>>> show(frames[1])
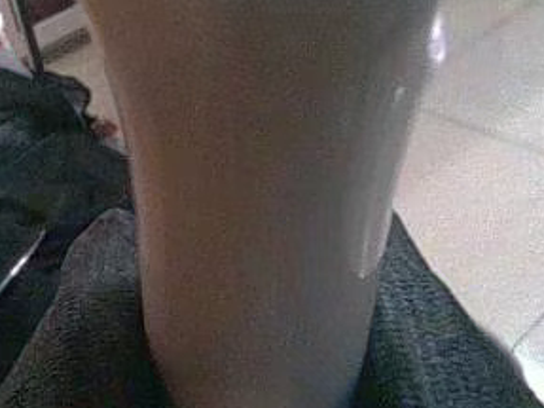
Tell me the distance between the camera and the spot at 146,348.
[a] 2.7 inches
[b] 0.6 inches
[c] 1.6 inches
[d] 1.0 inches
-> a
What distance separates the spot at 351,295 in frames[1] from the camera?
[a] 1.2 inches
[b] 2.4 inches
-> b
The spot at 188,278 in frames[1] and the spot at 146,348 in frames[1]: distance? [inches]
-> 0.5 inches
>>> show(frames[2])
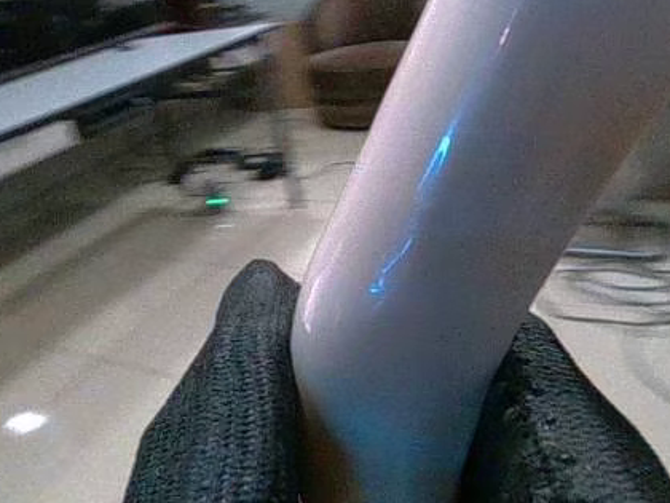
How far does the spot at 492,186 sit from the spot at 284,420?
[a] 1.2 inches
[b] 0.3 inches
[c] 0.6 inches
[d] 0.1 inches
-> a
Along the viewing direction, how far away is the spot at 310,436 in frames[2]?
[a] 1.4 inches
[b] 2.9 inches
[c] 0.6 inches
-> b
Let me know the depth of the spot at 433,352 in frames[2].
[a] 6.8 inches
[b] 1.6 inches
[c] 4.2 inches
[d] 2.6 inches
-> d
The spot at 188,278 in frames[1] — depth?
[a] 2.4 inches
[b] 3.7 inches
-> a
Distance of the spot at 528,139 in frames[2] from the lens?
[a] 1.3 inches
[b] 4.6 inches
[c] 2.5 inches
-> c
